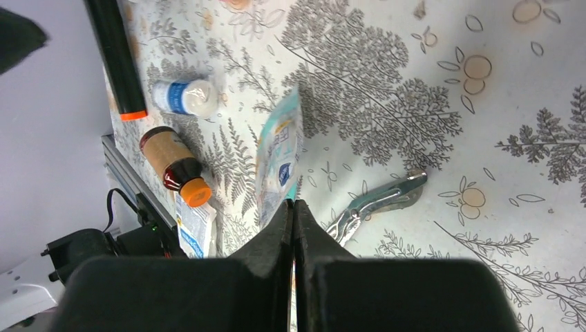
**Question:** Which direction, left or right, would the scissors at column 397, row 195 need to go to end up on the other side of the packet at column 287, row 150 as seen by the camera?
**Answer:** left

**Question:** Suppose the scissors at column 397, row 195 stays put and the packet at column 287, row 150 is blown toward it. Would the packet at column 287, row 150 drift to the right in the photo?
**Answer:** yes

